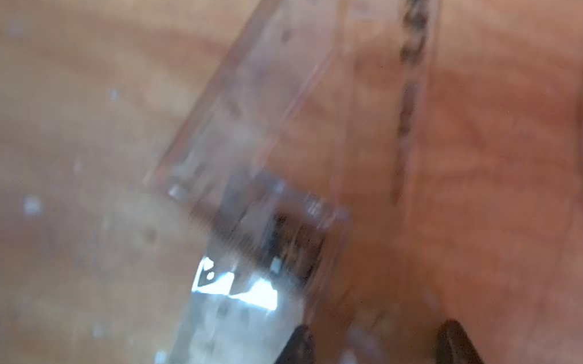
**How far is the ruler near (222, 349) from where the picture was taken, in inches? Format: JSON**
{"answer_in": 4.4}

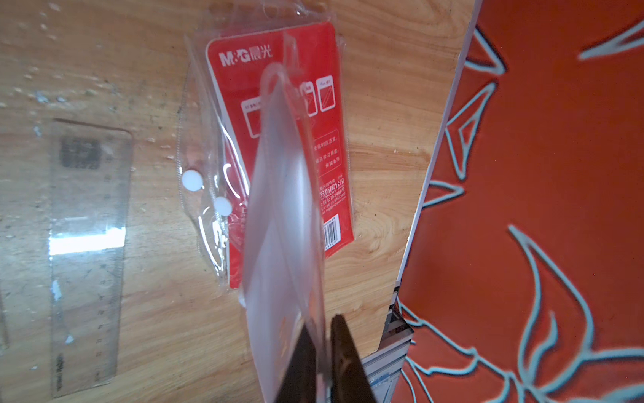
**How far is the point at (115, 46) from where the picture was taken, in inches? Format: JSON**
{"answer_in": 4.6}

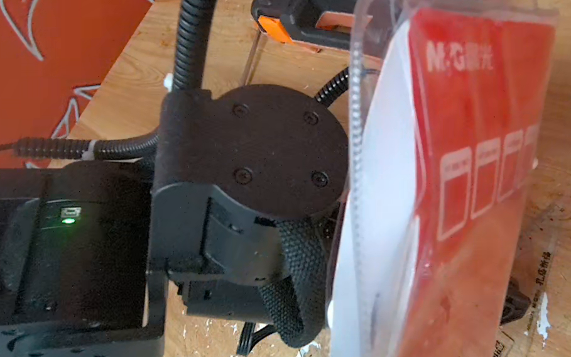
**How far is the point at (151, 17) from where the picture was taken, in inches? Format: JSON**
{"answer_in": 30.1}

